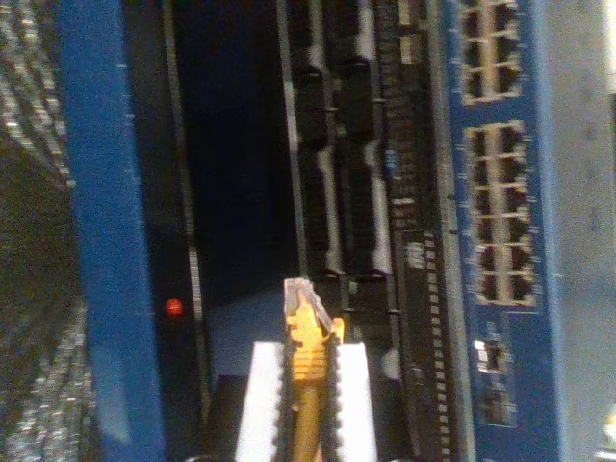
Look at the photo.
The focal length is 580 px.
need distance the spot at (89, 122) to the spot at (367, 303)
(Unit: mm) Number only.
186
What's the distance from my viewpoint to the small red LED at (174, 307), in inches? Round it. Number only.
15
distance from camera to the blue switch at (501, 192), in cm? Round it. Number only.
28
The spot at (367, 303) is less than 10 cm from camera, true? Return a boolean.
false
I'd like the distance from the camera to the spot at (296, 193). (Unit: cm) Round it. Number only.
33
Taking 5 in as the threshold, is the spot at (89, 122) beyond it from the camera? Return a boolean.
true
